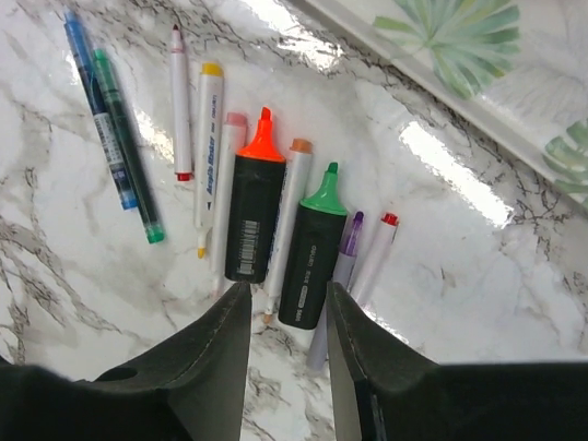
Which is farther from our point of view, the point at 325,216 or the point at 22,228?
the point at 22,228

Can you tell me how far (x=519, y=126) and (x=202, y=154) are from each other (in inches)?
6.74

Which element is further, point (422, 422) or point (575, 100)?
point (575, 100)

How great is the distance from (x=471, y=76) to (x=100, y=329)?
27.6cm

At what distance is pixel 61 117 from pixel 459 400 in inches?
11.50

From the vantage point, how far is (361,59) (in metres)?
0.234

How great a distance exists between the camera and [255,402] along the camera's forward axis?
280 millimetres

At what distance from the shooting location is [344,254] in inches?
9.59

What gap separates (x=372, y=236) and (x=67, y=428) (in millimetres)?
218

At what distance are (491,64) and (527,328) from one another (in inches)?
5.87

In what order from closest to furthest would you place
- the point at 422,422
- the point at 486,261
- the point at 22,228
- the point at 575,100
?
the point at 422,422 < the point at 575,100 < the point at 486,261 < the point at 22,228

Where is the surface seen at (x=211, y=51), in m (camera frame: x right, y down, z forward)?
(-0.046, -0.095, 0.246)

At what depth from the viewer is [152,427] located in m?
0.054

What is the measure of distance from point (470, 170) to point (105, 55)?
0.720 feet

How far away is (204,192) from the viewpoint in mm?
250

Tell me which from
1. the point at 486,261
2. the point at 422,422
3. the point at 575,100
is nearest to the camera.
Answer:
the point at 422,422

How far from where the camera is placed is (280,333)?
0.881 feet

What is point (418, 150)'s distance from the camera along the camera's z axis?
237mm

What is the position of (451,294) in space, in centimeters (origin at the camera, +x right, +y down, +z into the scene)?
(9.3, 4.3, 24.7)

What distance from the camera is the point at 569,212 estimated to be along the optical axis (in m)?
0.229

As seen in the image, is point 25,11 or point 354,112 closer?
point 354,112

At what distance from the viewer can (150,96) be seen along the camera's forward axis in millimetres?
256

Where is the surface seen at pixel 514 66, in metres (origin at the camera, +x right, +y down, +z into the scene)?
(0.112, -0.079, 0.216)
